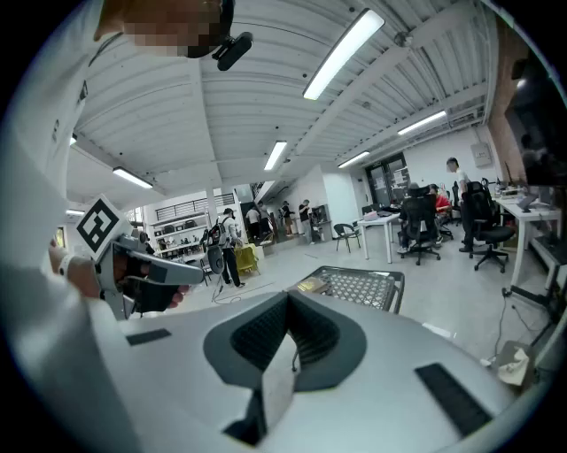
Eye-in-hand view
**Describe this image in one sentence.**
A fisheye view from a gripper shows a white-walled workshop with people, desks, office chairs and shelves, and a handheld device with a black-and-white marker on the left.

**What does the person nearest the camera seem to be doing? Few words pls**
Operating or demoing handheld grippers

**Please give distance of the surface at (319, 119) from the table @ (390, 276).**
around 2.8 metres

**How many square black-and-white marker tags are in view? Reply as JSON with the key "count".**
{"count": 1}

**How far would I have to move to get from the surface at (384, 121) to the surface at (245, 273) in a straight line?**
around 5.0 metres

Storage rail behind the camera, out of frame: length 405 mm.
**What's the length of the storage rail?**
405 mm

